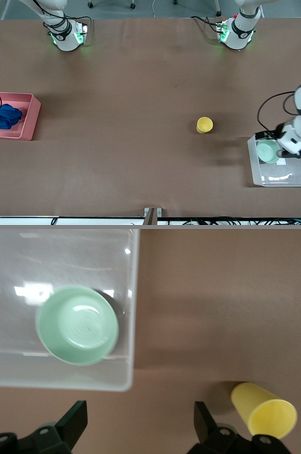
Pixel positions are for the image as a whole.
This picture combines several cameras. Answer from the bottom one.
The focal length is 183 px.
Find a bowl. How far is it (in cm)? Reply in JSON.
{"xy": [78, 325], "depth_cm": 31.4}
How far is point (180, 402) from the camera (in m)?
0.36
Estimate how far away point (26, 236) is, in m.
0.28
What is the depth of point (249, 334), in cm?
33.4
